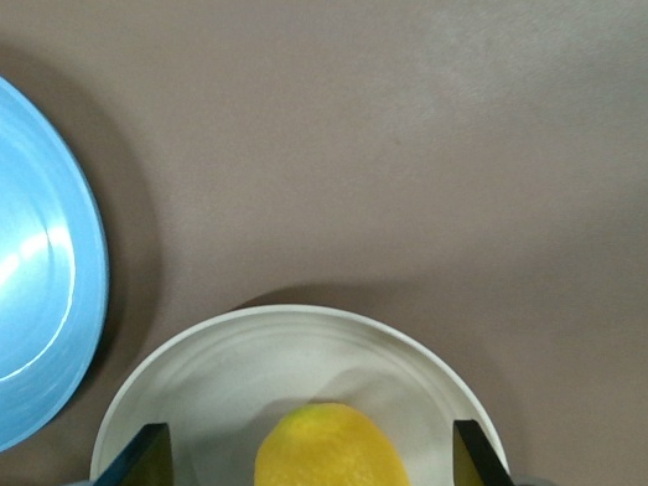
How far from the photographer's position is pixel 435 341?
22.4cm

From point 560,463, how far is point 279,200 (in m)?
0.186

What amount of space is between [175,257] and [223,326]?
1.76 inches

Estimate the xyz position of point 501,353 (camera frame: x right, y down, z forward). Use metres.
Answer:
(0.084, 0.052, 0.221)

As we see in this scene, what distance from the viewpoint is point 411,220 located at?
21.7 cm

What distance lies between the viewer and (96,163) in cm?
22.8

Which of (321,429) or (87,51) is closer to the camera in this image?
(321,429)

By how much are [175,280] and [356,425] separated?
109 mm

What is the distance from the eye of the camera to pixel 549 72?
0.204 m

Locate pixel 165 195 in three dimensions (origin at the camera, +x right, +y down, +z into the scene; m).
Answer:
(-0.074, -0.022, 0.227)

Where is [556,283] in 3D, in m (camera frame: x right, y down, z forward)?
(0.107, 0.019, 0.215)

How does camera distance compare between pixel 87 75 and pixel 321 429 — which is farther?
pixel 87 75

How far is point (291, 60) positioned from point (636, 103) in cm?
15.1

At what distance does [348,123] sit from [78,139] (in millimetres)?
125

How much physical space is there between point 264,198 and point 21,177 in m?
0.110

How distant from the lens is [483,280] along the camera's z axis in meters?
0.218

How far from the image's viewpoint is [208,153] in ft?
0.729

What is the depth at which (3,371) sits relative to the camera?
0.233m

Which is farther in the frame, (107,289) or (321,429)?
(107,289)

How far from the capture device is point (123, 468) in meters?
0.121

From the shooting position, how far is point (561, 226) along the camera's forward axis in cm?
21.1
